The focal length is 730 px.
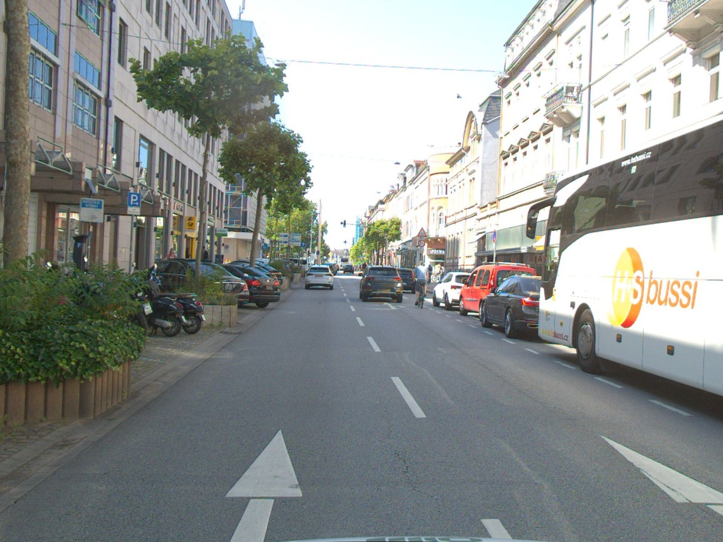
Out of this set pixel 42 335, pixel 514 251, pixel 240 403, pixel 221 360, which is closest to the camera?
pixel 42 335

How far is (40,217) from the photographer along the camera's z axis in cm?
2912

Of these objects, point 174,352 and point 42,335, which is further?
point 174,352

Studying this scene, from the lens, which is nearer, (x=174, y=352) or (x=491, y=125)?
(x=174, y=352)

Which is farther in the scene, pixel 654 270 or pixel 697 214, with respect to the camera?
pixel 654 270

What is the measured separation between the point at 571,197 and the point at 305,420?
306 inches

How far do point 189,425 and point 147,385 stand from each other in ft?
9.03

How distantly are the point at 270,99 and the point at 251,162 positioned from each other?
39.8 feet

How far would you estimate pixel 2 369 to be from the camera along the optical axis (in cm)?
650

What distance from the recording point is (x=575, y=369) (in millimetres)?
12129

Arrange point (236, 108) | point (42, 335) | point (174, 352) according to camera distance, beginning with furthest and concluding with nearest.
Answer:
point (236, 108) > point (174, 352) > point (42, 335)

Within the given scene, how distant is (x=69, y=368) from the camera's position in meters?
6.95

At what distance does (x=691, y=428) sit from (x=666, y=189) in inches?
125

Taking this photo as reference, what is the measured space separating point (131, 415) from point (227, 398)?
4.72ft

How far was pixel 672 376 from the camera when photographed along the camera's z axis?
28.8 ft

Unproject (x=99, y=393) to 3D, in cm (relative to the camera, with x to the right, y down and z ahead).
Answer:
(-266, 119, 752)

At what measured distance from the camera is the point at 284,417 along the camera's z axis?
7.58 meters

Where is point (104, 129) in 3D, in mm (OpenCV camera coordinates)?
(-12260, -6444, 35156)

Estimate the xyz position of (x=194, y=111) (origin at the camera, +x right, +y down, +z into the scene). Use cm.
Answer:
(-410, -374, 1809)

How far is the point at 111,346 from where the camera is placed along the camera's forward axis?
7.46m

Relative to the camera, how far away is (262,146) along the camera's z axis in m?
30.5

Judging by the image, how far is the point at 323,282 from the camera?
44531mm

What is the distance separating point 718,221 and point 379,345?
771 centimetres
